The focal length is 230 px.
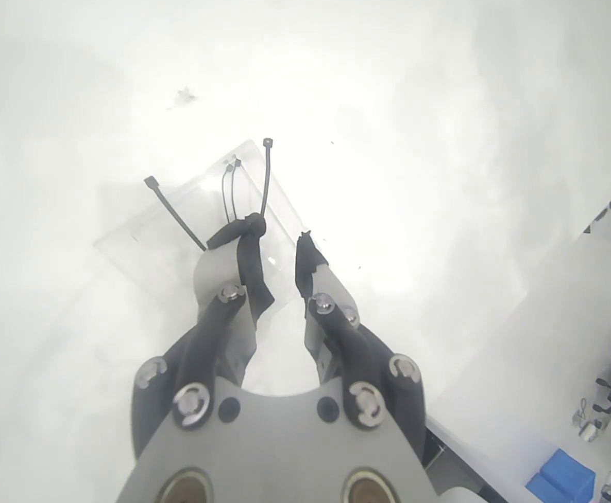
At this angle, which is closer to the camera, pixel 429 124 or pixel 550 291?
pixel 429 124

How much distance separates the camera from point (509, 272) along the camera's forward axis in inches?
12.59

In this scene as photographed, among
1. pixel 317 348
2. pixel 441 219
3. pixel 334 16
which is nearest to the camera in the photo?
pixel 317 348

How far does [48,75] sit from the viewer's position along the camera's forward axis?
0.352 feet

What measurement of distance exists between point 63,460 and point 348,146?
1.021 ft

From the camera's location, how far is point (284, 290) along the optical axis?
19.3cm

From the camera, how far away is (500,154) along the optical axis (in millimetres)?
267

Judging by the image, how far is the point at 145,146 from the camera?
5.17 inches

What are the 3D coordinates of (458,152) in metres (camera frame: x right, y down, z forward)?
(0.149, -0.099, 0.242)

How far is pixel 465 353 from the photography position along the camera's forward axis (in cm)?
31.6

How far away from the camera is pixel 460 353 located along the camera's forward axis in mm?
312

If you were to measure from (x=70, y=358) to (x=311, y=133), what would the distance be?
0.228 meters

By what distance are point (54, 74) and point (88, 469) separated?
25.9 centimetres

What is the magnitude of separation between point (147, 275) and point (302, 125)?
155mm

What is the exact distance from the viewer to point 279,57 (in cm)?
15.4

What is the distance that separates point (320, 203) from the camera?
0.190 metres

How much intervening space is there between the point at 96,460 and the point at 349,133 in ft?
1.023

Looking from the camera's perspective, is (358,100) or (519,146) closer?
(358,100)

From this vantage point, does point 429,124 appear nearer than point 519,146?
Yes

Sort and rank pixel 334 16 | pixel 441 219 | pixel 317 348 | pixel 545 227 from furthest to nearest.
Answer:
pixel 545 227, pixel 441 219, pixel 334 16, pixel 317 348

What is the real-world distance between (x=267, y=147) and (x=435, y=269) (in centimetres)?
21.5

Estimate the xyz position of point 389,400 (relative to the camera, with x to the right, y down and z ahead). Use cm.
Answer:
(2.3, 4.3, 7.0)

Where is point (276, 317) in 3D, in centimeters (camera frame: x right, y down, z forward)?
(-2.6, 5.6, 19.5)
